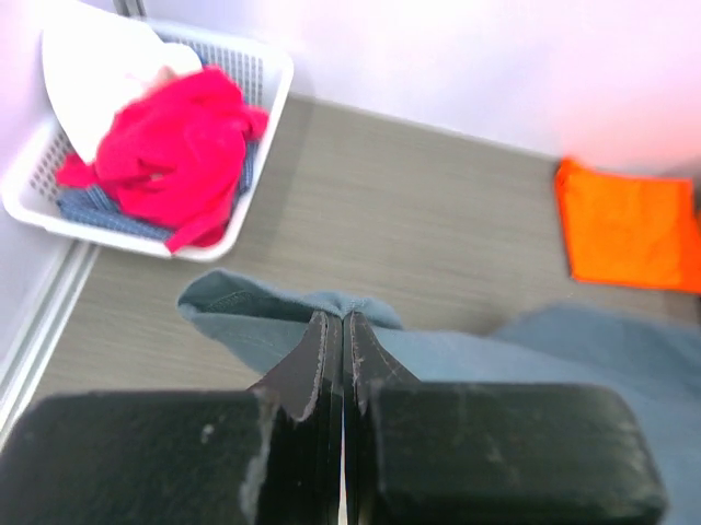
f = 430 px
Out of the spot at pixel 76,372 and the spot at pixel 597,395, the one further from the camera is the spot at pixel 76,372.
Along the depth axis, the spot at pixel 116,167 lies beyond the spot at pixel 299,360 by 14.6 in.
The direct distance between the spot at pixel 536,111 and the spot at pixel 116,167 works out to 24.0 in.
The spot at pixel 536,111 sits 26.9 in from the camera.
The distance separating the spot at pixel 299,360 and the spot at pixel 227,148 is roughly 17.2 in.
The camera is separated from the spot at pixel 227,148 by 19.1 in.
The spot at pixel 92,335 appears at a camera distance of 20.5 in.
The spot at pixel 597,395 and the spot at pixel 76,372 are 23.3 in apart.
